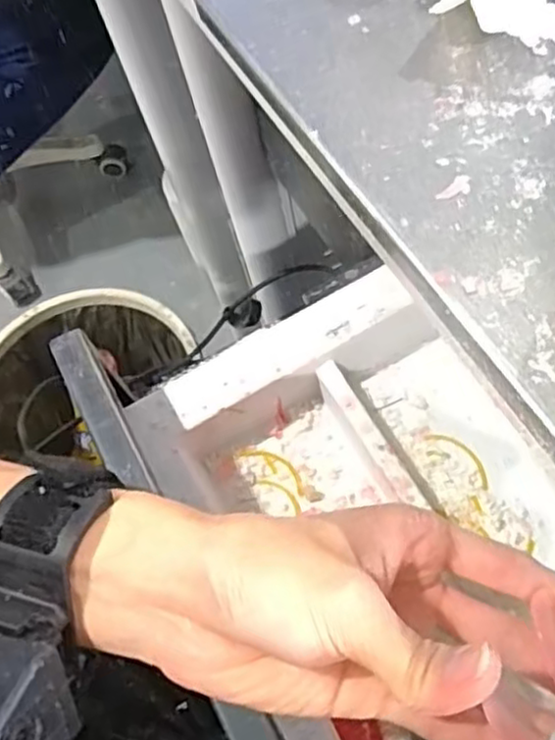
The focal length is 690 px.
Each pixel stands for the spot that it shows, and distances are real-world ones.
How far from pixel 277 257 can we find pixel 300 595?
1.522 feet

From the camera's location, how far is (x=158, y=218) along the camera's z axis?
1.309 m

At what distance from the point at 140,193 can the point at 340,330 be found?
3.500 ft

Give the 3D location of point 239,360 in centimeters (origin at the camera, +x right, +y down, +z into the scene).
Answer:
(-1.9, -0.5, 36.1)

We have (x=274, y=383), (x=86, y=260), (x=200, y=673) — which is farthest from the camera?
(x=86, y=260)

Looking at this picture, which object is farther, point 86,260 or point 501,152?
point 86,260

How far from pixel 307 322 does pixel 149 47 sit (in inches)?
14.08

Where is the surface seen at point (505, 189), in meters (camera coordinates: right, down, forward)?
(0.074, -0.058, 0.217)

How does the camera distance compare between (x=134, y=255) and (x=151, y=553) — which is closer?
(x=151, y=553)

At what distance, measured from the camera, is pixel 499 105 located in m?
0.232

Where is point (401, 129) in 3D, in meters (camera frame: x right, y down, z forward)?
(0.043, -0.084, 0.236)

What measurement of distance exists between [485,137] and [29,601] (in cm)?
21.8

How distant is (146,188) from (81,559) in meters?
1.188

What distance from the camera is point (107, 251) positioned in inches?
51.87

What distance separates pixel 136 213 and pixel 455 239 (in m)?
1.169

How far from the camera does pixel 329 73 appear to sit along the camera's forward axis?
0.830 feet

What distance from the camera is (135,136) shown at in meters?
1.409

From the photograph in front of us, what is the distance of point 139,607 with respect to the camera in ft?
0.769

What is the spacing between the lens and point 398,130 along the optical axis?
9.32 inches

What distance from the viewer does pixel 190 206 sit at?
81.4cm

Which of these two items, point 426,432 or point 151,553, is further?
point 426,432

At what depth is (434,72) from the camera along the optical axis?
24.4 centimetres

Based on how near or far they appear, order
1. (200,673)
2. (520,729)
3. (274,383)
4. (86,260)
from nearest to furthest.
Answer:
(520,729), (200,673), (274,383), (86,260)
